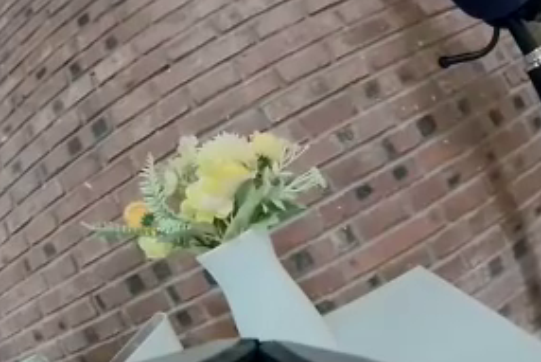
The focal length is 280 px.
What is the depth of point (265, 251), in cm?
27.8
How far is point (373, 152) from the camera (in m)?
0.563
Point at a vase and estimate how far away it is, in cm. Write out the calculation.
Location: (265, 287)
Edge pixels: (235, 321), (296, 282)
Size in pixels = √((296 − 235)² + (321 − 282)²) = 72 px
Real size ≈ 7.5 cm
Depth = focal length × real size / size in pixels = 280 × 7.5 / 72 = 29.2 cm
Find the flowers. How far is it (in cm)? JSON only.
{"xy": [212, 184], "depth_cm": 27.3}
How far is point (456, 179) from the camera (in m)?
0.546
